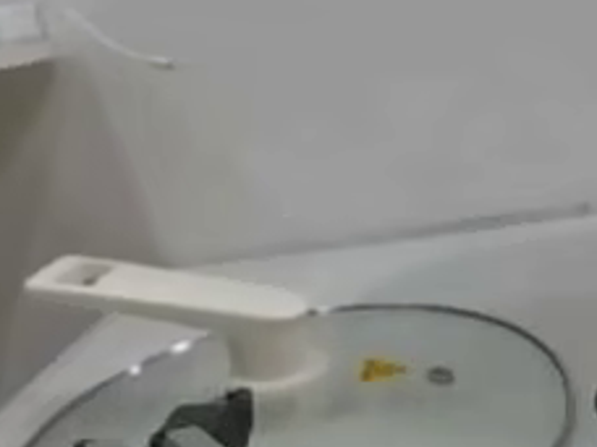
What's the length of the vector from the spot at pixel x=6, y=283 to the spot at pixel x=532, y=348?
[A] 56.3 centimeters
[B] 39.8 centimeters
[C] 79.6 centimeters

A

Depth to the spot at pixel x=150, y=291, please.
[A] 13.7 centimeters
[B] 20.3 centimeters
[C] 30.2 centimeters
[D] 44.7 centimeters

D

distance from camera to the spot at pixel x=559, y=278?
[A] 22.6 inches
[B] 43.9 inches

A

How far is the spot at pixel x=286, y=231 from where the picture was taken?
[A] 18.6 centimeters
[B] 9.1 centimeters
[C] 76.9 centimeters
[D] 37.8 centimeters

C

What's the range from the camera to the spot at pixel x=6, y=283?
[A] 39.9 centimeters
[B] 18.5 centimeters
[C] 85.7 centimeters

C

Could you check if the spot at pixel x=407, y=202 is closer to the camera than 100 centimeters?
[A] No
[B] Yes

B

